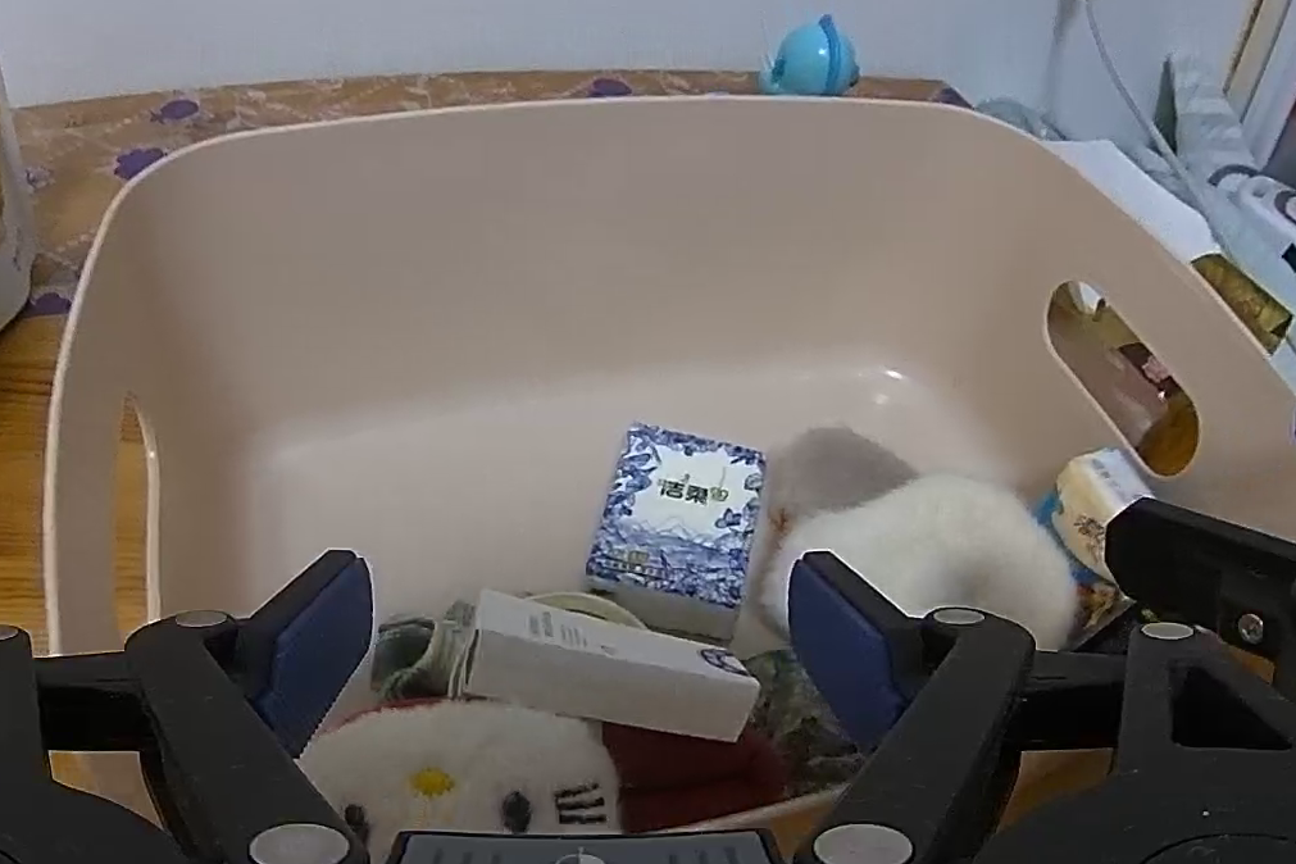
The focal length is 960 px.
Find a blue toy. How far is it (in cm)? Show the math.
Location: (812, 60)
Edges: (771, 54), (855, 57)
Size in the image = sqrt((855 - 771)^2 + (57 - 54)^2) = 84 px
Physical size: about 4.6 cm
Depth = focal length * physical size / size in the image = 960 * 4.6 / 84 = 52.6 cm
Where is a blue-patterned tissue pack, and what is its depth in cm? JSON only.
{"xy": [677, 515], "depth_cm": 28.3}
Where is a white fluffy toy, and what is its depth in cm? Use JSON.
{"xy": [933, 541], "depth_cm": 25.3}
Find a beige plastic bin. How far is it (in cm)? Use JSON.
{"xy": [459, 221], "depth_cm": 28.5}
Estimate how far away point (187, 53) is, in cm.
49.7
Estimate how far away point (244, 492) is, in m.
0.293
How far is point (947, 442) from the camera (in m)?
0.345
